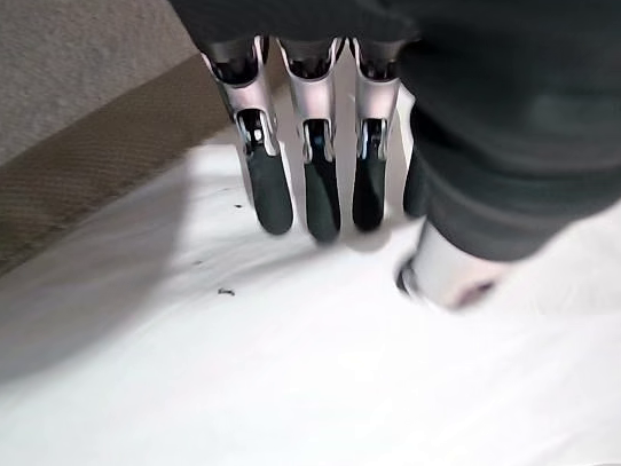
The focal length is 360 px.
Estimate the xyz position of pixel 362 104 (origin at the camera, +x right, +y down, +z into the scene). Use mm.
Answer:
(21, -51, 145)

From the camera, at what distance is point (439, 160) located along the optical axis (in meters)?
0.07

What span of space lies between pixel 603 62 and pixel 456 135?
2.4 centimetres

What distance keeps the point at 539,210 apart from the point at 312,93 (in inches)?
3.90

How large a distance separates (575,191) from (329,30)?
0.06m

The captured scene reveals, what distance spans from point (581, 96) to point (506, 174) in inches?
0.71

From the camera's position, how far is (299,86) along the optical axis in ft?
0.47

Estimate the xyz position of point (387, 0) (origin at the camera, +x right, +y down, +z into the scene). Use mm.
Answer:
(13, -38, 59)

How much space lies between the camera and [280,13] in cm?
7.3

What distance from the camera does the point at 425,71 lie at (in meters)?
0.07

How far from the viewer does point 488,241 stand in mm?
87

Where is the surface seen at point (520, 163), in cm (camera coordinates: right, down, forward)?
(3.8, -1.3, 6.3)

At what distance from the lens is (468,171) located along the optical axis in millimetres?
71

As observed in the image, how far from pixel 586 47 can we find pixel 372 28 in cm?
3.6

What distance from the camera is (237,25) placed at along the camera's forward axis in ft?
0.26

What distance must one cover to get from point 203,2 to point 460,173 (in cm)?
6.2

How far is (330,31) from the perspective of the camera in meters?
0.07

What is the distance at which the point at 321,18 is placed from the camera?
0.07 m
